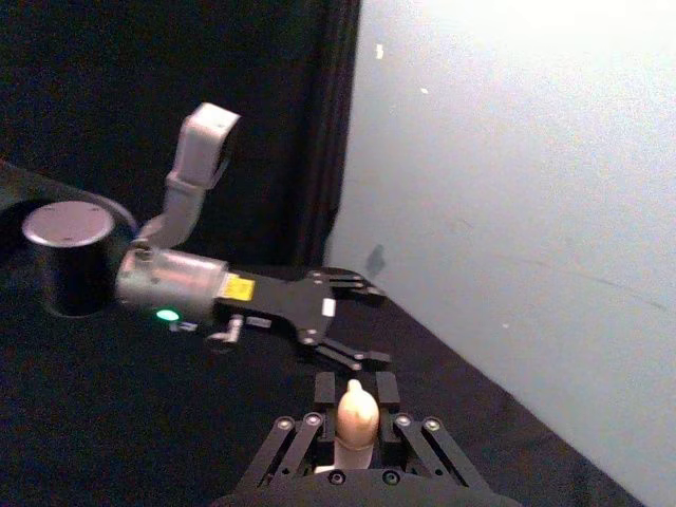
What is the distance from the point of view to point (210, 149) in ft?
0.824

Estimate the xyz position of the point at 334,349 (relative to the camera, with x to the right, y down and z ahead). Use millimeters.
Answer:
(-1, 76, 330)

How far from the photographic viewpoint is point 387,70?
32.19 inches

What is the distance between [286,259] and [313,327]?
28.24 inches

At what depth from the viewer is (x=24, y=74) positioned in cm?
69.7

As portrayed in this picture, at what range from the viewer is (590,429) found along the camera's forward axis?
435 millimetres

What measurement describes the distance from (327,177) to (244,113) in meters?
0.234

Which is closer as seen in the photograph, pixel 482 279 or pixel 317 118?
pixel 482 279

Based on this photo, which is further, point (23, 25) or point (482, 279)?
point (23, 25)

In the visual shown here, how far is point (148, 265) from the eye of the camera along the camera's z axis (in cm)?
32.2

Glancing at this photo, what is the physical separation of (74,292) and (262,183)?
67.0cm

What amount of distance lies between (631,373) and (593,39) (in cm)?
35.0

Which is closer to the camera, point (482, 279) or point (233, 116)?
point (233, 116)

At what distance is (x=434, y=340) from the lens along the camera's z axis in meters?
0.641

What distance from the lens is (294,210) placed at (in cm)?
101.5

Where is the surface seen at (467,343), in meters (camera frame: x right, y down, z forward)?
(0.191, 0.131, 0.605)

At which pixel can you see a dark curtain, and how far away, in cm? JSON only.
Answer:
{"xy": [211, 95], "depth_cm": 84.9}

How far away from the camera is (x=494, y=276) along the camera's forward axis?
56.3cm
